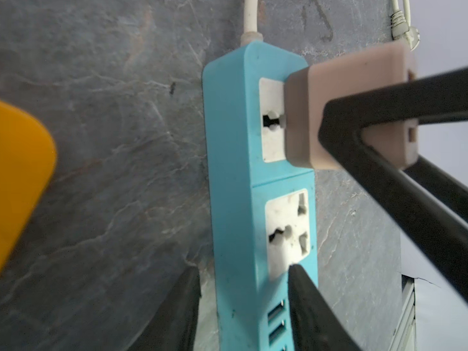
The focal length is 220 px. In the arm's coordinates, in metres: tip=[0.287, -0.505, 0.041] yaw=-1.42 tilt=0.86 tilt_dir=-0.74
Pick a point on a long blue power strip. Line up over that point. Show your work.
Long blue power strip: pixel (247, 182)
Spot straight below the gripper: (238, 280)
Offset right in the image ≈ -0.002 m
Offset up in the image ≈ 0.041 m
Image right, in the arm's axes = (cos(yaw), sin(yaw)) = (cos(-1.42), sin(-1.42)) = (0.150, -0.989)
Image up, in the arm's axes = (-sin(yaw), cos(yaw)) = (0.989, 0.150)
Move = offset right × image right + offset up × image up = -0.002 × (0.150, -0.989) + 0.041 × (0.989, 0.150) = (0.040, 0.008) m
New position = tip + move = (0.287, -0.505) + (0.040, 0.008) = (0.327, -0.497) m
Length of the move = √(0.040² + 0.008²) = 0.041 m
Already lined up (within 0.02 m)? 0.041 ≥ 0.02, so no
